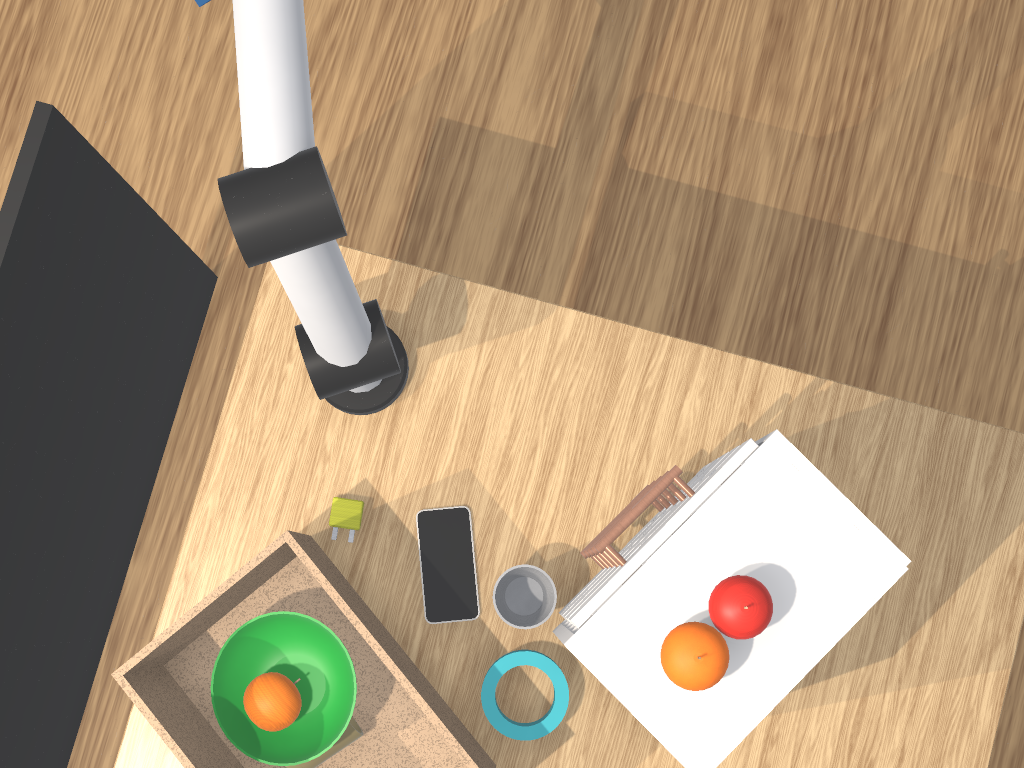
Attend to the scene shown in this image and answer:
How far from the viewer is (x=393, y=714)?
2.036m

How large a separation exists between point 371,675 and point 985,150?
1.540 meters

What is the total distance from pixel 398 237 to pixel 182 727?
117.2 centimetres

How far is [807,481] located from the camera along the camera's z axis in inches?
64.33

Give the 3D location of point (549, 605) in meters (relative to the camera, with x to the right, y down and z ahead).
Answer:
(0.047, 0.278, 1.987)

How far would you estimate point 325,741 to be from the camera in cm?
194.5

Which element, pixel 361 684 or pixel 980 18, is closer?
pixel 361 684

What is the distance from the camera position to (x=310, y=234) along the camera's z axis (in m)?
1.567

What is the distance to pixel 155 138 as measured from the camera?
2860mm

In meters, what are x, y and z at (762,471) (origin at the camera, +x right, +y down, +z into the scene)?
(0.258, 0.090, 1.635)

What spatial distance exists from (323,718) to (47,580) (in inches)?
22.23

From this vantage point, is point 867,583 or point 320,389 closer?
point 867,583

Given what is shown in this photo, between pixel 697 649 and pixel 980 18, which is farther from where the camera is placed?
pixel 980 18

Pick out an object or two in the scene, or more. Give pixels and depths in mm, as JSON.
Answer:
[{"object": "bowl", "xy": [294, 659], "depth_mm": 1993}, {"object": "cup", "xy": [524, 596], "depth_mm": 2054}]

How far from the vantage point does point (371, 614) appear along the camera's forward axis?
2.017 meters

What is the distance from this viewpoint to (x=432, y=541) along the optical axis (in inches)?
81.03

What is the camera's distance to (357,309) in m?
1.796

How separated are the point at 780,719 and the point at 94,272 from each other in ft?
3.541
